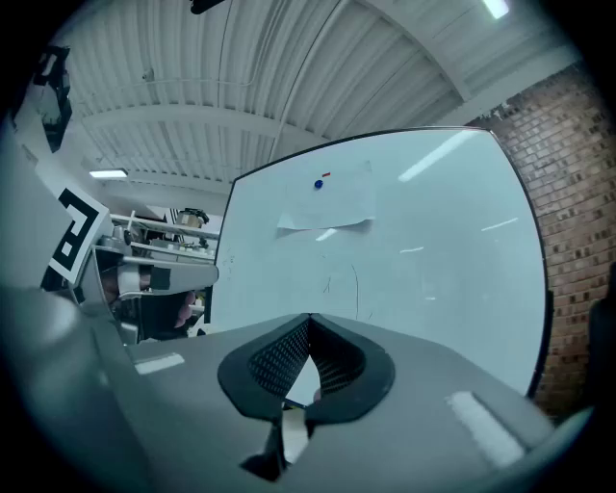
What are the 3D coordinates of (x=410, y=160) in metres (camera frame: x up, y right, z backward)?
(0.244, 0.298, -0.339)

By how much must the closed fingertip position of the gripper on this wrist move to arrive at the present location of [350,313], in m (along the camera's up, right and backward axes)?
(-0.113, 0.108, -0.213)

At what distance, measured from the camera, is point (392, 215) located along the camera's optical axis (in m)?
0.334

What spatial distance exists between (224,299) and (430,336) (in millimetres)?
660

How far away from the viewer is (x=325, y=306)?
349mm

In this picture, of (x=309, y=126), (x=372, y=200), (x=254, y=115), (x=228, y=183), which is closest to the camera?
(x=372, y=200)

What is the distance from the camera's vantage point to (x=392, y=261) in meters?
0.310

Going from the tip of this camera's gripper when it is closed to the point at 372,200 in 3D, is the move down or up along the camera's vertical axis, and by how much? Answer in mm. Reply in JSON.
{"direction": "up", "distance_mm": 169}

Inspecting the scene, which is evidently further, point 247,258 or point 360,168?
point 247,258

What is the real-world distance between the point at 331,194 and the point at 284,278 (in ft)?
0.945

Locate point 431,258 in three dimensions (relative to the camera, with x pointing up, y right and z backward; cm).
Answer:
(-3.4, 28.0, -27.1)

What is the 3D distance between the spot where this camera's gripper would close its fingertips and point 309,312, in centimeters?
28.7

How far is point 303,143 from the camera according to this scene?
1.637m

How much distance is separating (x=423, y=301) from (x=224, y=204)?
3.814 m

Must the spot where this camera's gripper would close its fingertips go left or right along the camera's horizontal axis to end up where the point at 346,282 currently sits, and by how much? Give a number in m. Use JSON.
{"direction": "right", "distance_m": 0.101}

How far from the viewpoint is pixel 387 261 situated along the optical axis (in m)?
0.315

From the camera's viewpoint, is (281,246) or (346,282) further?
(281,246)

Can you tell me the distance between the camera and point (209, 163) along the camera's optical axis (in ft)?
6.636

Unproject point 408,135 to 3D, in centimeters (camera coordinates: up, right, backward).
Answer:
(35.6, 32.7, -35.3)

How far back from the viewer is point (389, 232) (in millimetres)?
328

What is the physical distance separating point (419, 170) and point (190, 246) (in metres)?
3.054

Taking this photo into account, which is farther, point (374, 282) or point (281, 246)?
point (281, 246)

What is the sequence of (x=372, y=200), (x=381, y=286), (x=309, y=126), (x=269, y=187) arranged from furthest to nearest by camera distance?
(x=309, y=126), (x=269, y=187), (x=372, y=200), (x=381, y=286)

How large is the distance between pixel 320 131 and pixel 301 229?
5.755ft

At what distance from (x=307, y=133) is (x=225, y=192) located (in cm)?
214.1

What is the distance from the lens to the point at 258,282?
45.7 cm

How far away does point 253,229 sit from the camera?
1.733 feet
